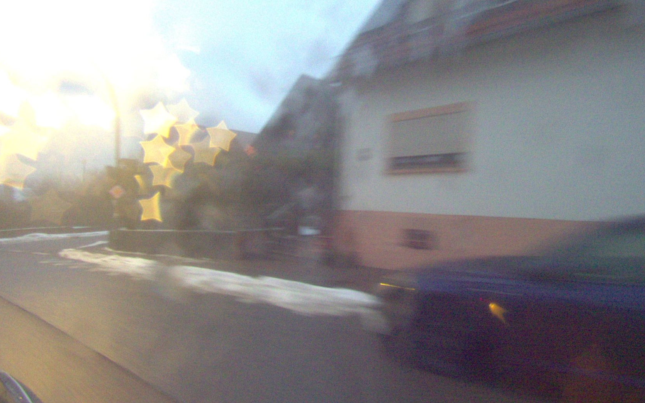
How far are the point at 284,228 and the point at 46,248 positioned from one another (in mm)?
17047

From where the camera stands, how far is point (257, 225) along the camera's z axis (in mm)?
13451

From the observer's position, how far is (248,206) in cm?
1354

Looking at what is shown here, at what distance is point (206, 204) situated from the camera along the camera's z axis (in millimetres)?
12706

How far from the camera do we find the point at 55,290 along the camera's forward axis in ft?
27.6

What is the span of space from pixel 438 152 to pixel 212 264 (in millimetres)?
6950

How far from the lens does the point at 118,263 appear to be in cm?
1238

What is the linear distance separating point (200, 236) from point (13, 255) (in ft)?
40.5

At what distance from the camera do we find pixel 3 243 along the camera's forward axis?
25.1m

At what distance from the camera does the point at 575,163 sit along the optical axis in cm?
640

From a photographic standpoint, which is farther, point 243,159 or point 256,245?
point 243,159

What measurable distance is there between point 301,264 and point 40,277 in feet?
23.0

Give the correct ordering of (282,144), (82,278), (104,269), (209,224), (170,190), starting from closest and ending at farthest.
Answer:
1. (82,278)
2. (104,269)
3. (209,224)
4. (170,190)
5. (282,144)

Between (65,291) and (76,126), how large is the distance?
7.38m

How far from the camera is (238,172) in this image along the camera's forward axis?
12.7m

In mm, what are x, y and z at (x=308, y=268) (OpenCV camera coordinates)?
(-352, 1628, 9575)

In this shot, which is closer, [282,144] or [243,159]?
[243,159]

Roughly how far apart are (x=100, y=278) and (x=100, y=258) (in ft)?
14.4

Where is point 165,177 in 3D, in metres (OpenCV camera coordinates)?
(-6.07, -0.91, 15.17)

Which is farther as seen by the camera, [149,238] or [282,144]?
[282,144]

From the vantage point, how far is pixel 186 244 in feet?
43.1

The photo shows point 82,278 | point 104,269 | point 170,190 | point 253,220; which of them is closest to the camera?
point 82,278

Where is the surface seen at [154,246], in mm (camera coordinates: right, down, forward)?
(-6184, 1613, 14401)
